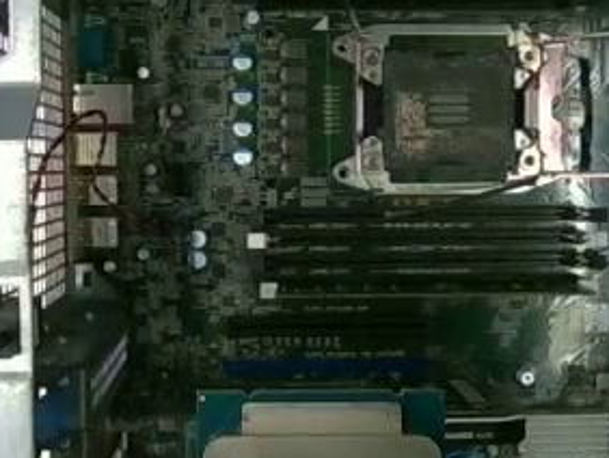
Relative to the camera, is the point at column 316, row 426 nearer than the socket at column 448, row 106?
Yes.
